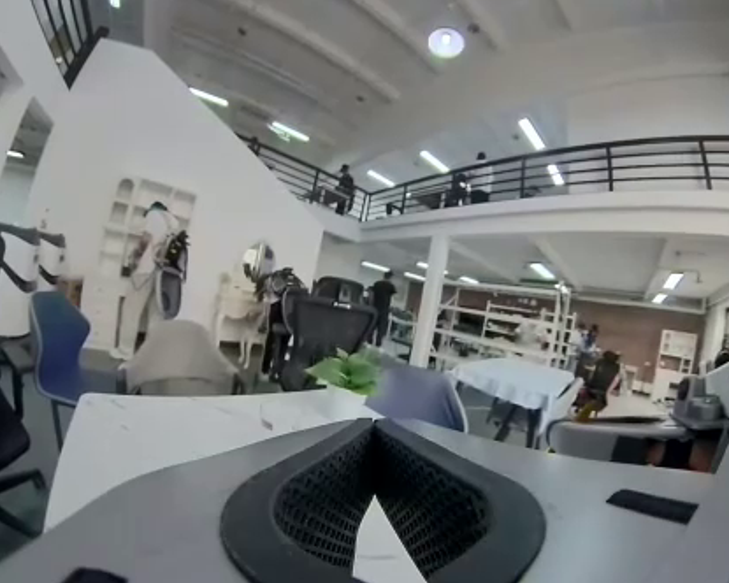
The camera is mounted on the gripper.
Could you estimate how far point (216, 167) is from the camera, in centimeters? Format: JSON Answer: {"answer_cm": 290.6}
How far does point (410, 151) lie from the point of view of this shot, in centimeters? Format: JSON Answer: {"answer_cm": 669.7}
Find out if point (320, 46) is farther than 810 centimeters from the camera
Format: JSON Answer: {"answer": false}
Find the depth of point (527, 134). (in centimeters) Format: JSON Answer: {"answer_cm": 489.6}
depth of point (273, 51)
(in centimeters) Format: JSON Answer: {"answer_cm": 444.0}
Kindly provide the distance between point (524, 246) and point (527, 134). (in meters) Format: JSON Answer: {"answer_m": 2.798}
